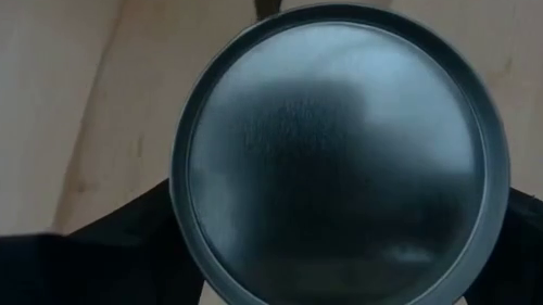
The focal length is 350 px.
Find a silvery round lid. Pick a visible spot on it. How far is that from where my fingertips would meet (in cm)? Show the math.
Where the fingertips would meet: pixel (330, 174), depth ≈ 11.0 cm
Silvery round lid: pixel (340, 176), depth ≈ 7.6 cm
Forward = object depth - fingertip depth = 7.6 - 11.0 = -3.4 cm
Right of the fingertips ≈ -0.1 cm
Down from the fingertips ≈ -0.5 cm
Straight-line distance = √(forward² + right² + down²) = √((-3.4)² + (-0.1)² + (-0.5)²) = 3.4 cm
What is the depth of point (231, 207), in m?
0.075
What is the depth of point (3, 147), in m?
0.173
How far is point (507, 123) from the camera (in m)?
0.197
